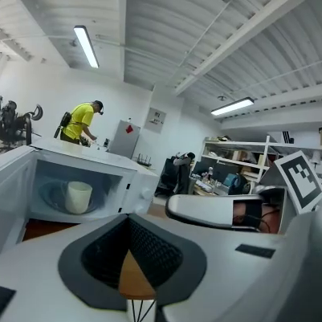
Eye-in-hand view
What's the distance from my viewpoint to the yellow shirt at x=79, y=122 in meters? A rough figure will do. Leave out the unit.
1.5

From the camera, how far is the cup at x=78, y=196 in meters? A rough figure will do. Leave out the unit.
0.3

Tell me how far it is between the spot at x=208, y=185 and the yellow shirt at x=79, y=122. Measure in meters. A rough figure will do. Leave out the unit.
2.5

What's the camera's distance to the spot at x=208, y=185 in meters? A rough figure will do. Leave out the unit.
2.2

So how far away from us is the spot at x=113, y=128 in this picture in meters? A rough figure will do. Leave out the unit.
3.0

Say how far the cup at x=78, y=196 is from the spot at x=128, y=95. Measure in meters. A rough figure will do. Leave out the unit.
3.3

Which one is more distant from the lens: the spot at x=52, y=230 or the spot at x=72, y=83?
spot at x=72, y=83

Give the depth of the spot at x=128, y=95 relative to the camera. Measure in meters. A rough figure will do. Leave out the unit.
3.0

